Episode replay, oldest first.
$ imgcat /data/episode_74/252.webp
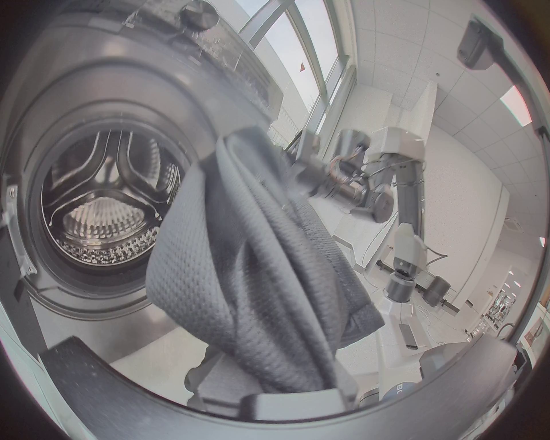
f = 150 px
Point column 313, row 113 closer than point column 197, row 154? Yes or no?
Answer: No
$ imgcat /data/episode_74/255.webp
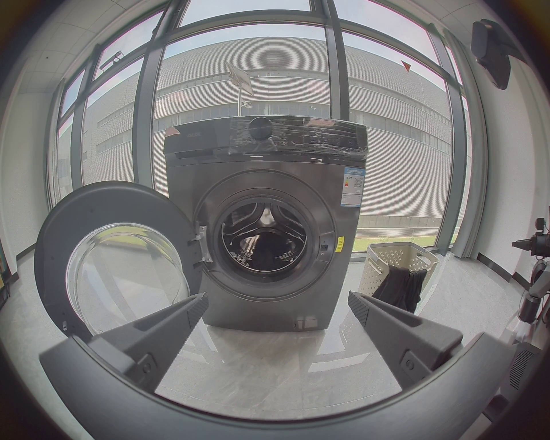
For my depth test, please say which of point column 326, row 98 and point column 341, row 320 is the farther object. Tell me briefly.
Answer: Point column 326, row 98, it's more distant.
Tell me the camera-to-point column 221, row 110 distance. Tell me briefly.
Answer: Depth: 2.9 ft.
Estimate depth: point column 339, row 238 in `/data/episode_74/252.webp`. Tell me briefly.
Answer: 7.6 ft or so.
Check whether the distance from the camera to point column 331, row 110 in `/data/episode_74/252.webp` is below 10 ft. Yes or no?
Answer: Yes
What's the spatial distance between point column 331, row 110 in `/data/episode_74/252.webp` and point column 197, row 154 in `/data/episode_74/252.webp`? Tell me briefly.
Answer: 7.9 ft
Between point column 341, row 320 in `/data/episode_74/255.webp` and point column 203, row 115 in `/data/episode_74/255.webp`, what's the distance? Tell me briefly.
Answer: Roughly 5.1 ft in a straight line.
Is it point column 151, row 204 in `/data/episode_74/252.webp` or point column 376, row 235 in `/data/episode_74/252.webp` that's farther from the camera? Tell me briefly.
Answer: Probably point column 376, row 235 in `/data/episode_74/252.webp`.
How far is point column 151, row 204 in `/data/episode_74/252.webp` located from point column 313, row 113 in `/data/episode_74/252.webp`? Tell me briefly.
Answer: About 7.0 ft.
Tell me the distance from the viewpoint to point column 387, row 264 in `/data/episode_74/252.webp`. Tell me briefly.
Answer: About 6.7 ft from the camera.
